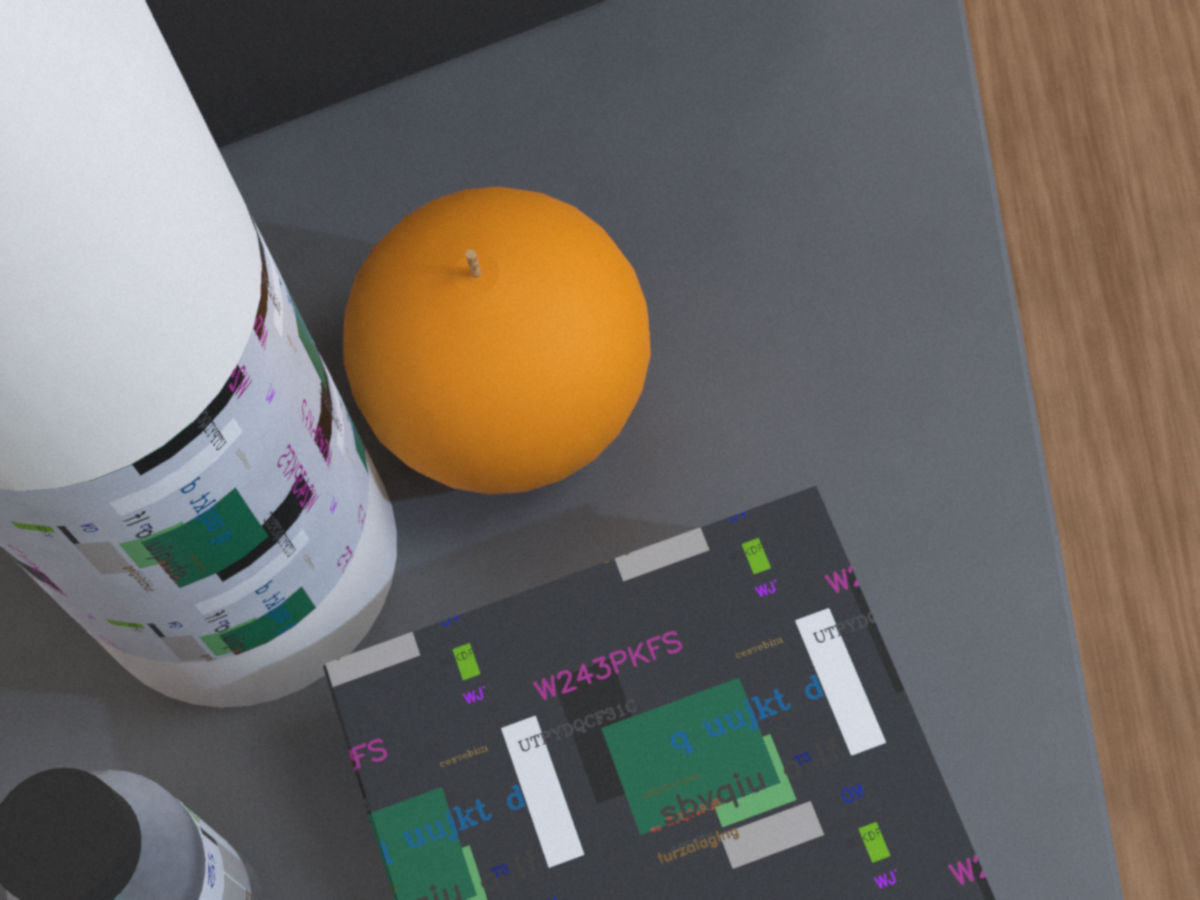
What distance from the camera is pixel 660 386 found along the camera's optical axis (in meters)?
0.575

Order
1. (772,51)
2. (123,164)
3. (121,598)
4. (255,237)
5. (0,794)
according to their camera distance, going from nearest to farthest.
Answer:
(123,164) < (255,237) < (121,598) < (0,794) < (772,51)

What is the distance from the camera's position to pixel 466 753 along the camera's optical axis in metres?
0.501

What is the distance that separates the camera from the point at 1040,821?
517 mm

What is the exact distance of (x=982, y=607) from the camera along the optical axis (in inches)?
21.30

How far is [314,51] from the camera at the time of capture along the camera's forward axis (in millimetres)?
590

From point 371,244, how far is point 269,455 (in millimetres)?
167

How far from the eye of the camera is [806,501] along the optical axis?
519 millimetres

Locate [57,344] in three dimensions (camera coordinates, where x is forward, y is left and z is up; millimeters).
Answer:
(361, 96, 19)

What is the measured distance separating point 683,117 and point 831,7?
0.059 metres

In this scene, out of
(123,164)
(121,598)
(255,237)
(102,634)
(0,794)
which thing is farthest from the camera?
(0,794)

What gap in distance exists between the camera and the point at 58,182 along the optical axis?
33.6 cm

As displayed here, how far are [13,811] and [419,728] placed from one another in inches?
4.11

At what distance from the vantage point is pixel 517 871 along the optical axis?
48.8 cm

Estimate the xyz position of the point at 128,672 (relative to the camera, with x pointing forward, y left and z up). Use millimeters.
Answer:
(556, 129, -61)

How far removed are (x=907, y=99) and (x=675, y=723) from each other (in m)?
0.214

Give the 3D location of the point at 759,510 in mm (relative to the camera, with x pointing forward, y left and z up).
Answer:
(520, -41, -15)

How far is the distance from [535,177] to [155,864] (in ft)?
0.804

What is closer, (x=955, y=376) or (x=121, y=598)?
(x=121, y=598)

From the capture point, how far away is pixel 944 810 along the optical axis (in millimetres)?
485

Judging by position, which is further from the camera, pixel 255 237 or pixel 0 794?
pixel 0 794

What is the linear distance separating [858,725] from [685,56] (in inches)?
8.94
